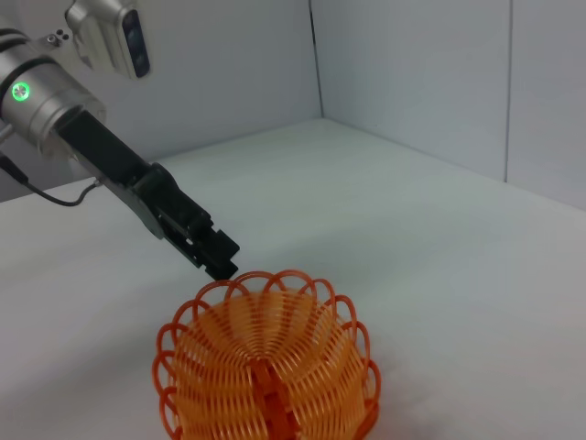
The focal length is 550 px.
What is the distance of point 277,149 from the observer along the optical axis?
77.2cm

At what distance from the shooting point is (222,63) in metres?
0.80

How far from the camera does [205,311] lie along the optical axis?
1.239ft

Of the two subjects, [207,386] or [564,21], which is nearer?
[207,386]

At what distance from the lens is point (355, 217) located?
1.790ft

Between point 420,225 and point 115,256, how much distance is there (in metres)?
0.29

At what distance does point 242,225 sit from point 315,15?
0.39m

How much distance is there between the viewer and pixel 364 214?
1.809 ft

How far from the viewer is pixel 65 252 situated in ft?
1.86

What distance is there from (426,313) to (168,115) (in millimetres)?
536

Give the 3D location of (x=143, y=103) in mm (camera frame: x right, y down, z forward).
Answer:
(-217, -165, 778)

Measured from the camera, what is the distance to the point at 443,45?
58.6 centimetres

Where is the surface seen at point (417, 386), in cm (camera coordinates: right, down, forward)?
(7.1, 9.8, 33.2)

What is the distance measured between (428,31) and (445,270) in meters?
0.29

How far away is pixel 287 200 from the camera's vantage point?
61.0cm

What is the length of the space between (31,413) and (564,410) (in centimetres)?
32.1

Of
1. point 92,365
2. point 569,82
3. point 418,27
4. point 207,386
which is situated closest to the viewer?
point 207,386

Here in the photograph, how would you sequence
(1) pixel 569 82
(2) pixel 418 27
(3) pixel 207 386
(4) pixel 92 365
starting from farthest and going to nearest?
(2) pixel 418 27, (1) pixel 569 82, (4) pixel 92 365, (3) pixel 207 386

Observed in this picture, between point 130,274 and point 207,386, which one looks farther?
point 130,274

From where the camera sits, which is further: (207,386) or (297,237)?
(297,237)

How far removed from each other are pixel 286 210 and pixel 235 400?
281 millimetres

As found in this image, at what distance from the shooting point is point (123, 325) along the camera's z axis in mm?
435

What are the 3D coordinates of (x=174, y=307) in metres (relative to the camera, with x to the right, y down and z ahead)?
(-0.100, 0.069, 0.448)
